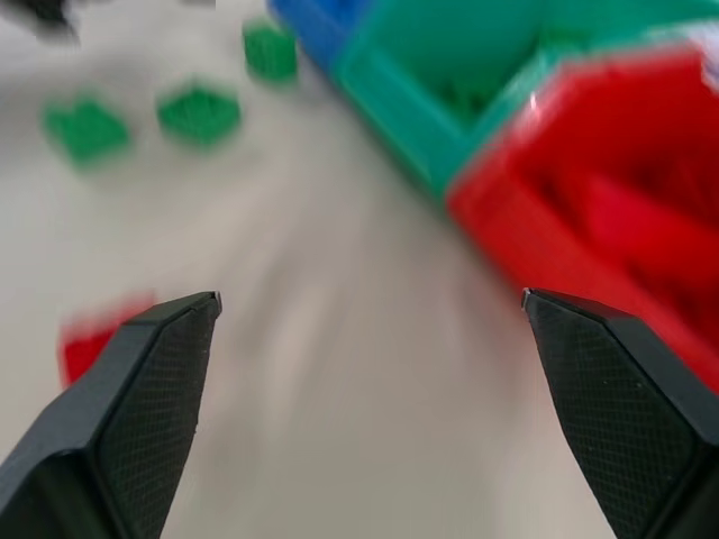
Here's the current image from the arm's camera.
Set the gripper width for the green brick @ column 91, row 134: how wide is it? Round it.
About 3 cm across.
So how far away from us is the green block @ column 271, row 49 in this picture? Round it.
Looks like 27 cm.
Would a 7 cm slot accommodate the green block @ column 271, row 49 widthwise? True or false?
true
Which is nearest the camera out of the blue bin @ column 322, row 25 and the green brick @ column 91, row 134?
That's the green brick.
